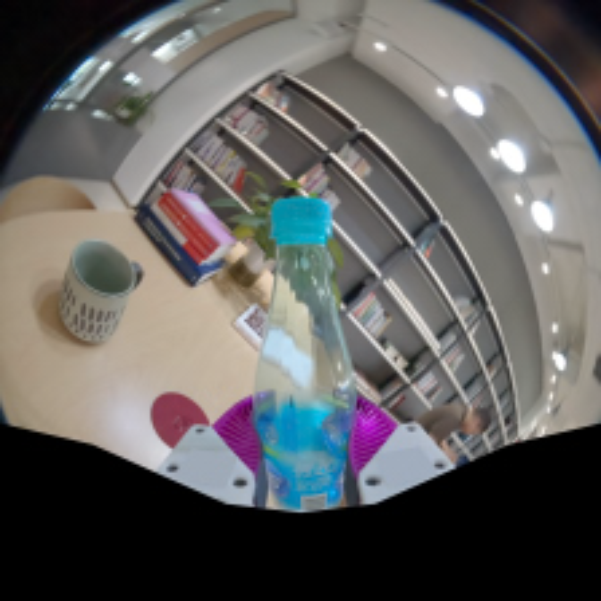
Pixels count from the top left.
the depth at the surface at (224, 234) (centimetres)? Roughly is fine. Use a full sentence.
The distance between the lens and the surface at (224, 234) is 55 cm.
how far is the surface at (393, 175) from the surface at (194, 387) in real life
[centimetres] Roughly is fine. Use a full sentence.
A string stretched from the surface at (194, 387) to the surface at (393, 175) would measure 235 cm.
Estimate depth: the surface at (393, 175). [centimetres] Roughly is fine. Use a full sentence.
The surface at (393, 175) lies at roughly 192 cm from the camera.
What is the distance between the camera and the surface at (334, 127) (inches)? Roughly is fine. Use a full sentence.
The surface at (334, 127) lies at roughly 72 in from the camera.
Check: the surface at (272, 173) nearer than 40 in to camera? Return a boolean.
false
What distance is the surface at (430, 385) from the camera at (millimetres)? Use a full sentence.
In this image, the depth of the surface at (430, 385) is roughly 2285 mm.
